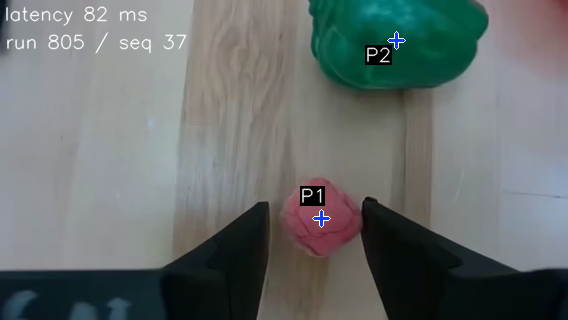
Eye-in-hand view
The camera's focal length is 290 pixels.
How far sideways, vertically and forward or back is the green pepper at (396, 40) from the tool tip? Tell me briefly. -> 2.2 centimetres right, 6.0 centimetres up and 0.7 centimetres back in the gripper frame.
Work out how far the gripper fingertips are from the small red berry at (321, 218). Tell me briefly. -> Around 1.3 centimetres, I'd say.
